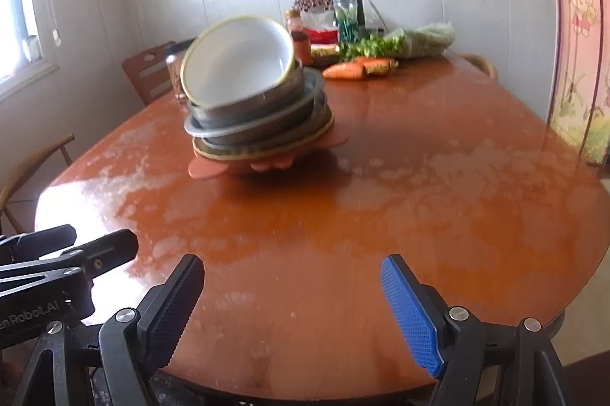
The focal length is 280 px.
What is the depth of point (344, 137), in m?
0.26
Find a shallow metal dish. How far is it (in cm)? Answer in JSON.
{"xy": [261, 104], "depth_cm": 21.1}
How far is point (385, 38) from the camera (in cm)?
54.7
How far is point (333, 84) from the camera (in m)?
0.49
